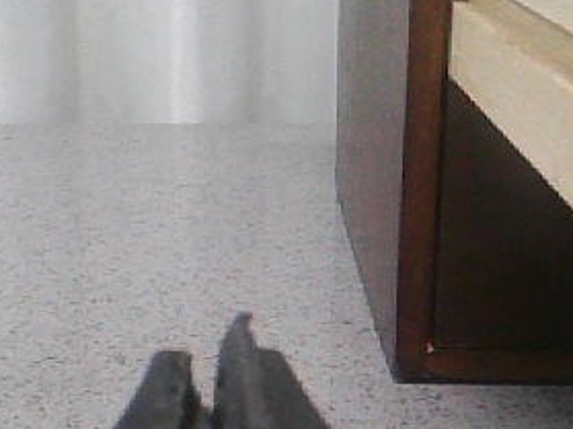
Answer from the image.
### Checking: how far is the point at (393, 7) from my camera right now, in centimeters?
38 cm

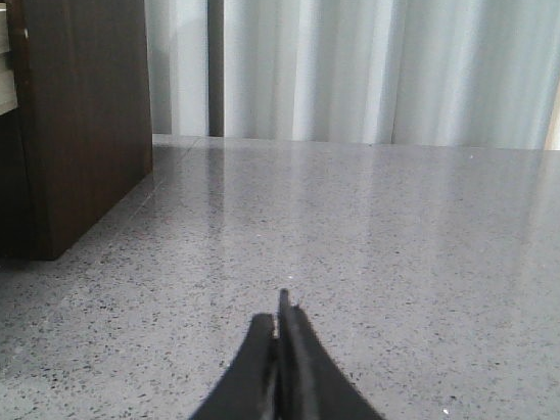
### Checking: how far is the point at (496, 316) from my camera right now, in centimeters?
33 cm

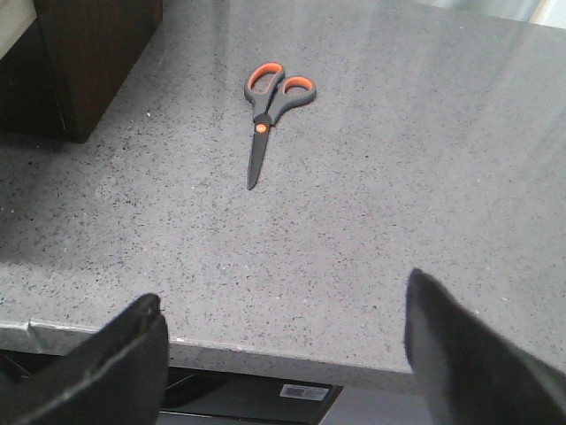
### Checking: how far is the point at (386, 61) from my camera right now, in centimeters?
57 cm

